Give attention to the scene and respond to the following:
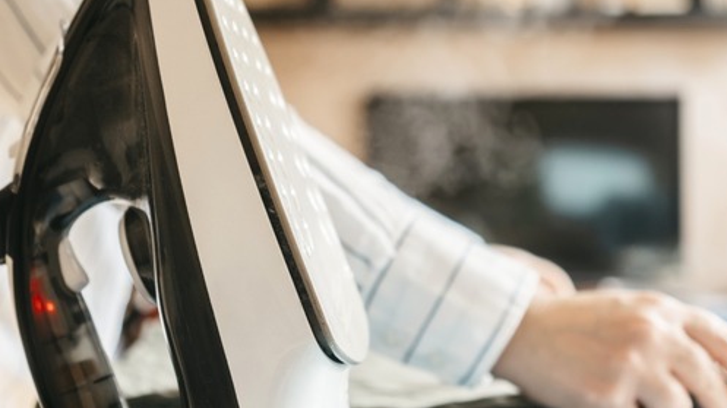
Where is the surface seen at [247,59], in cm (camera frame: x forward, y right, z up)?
(34, -4, 5)

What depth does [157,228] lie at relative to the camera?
0.33m

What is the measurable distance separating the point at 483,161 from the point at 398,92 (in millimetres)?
304

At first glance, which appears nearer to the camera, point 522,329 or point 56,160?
point 56,160

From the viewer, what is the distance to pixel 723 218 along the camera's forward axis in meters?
2.77

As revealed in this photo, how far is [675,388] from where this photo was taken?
1.41 ft

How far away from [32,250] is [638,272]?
2.46 metres

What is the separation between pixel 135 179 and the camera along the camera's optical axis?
334 mm

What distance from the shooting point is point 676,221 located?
2.66m

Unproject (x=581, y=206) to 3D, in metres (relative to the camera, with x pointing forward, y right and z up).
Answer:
(2.67, 0.60, -0.01)

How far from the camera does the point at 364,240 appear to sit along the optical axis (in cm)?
43

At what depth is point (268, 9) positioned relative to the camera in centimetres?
260

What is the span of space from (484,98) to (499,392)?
2252mm

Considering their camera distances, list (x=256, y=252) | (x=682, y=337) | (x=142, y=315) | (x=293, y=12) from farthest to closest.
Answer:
(x=293, y=12) → (x=142, y=315) → (x=682, y=337) → (x=256, y=252)

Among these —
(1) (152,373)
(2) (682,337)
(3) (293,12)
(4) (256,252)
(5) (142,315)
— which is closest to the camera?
(4) (256,252)

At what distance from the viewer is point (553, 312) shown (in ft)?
1.47

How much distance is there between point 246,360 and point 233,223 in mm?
47

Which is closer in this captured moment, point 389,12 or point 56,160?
point 56,160

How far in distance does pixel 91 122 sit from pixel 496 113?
2.42 metres

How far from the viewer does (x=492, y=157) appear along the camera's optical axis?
8.76 feet

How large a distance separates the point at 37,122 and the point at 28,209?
3 centimetres

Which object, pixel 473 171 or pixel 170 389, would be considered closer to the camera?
pixel 170 389

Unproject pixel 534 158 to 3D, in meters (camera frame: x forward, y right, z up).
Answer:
(2.67, 0.47, 0.12)
